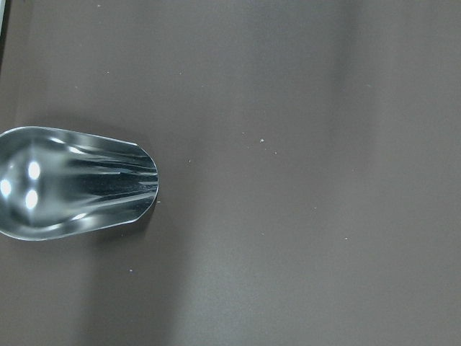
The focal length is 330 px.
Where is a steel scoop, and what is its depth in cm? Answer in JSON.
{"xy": [69, 183], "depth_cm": 30.8}
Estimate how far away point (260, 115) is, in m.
0.314
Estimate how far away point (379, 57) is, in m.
0.308
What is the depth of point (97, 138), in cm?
30.5
